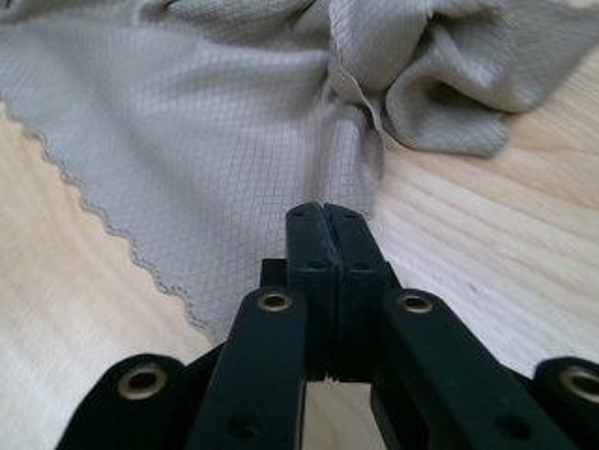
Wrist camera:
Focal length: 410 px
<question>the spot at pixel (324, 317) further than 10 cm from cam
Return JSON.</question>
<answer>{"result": false}</answer>
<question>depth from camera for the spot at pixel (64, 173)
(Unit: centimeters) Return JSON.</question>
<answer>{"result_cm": 14.2}</answer>
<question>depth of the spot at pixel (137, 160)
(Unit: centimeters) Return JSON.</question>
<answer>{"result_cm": 13.7}</answer>
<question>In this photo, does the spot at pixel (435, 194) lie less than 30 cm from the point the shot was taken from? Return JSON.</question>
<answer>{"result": true}</answer>
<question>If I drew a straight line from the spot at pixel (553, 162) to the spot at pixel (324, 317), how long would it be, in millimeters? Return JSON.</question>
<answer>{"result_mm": 116}</answer>
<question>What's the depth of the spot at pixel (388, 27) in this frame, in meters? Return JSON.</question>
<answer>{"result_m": 0.122}</answer>
